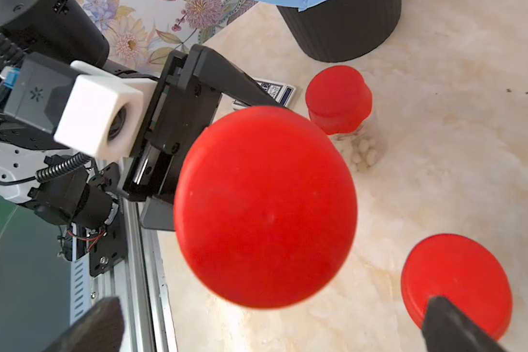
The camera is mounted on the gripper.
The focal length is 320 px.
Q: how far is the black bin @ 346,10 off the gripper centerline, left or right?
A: right by 9.8 cm
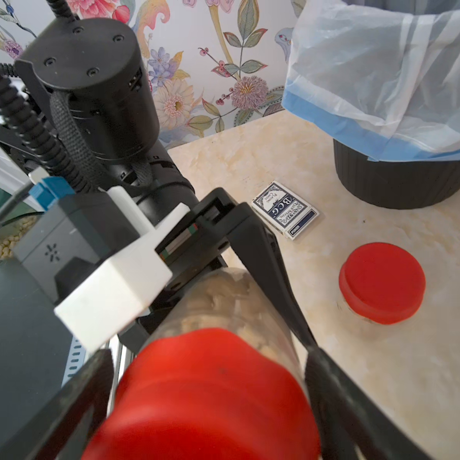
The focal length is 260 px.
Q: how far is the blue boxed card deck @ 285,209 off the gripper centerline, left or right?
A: right by 13.3 cm
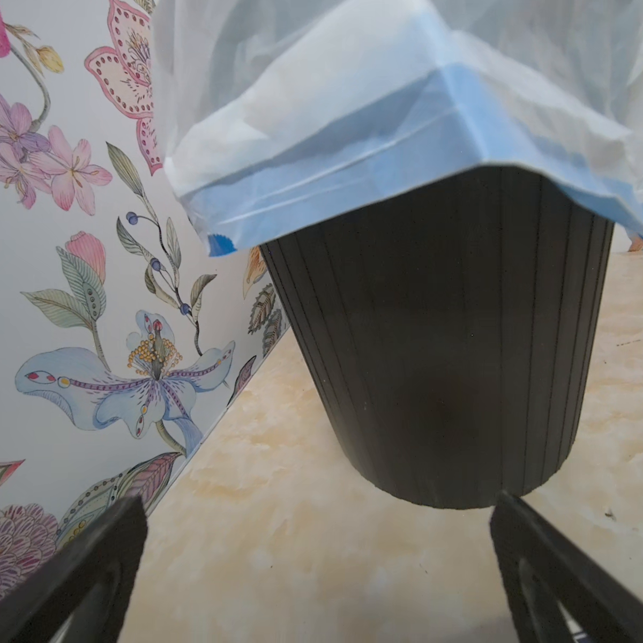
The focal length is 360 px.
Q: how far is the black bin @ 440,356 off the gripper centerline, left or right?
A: right by 5.5 cm
